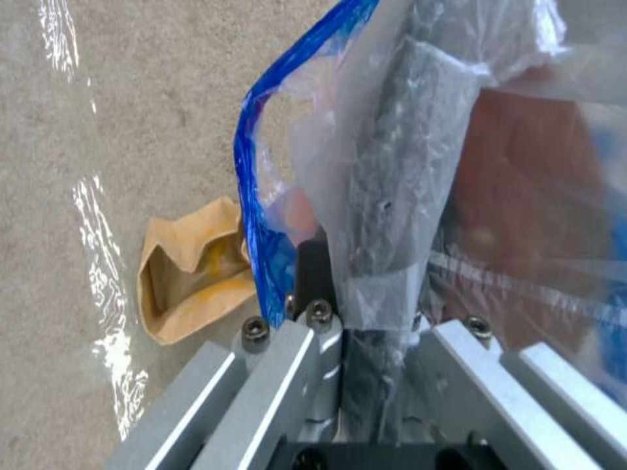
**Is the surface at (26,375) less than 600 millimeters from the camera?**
yes

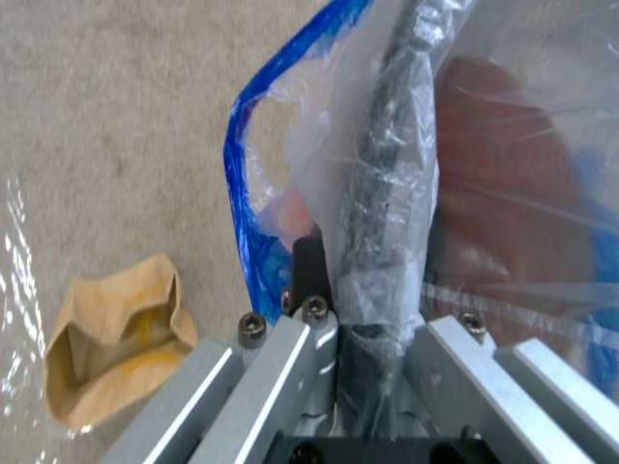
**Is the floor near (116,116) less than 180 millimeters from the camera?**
no

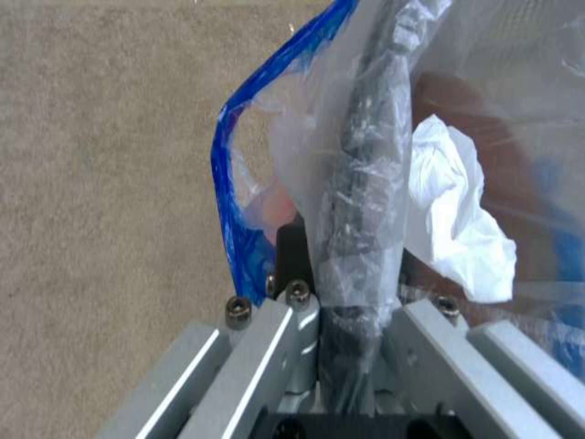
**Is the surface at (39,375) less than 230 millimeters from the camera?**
no

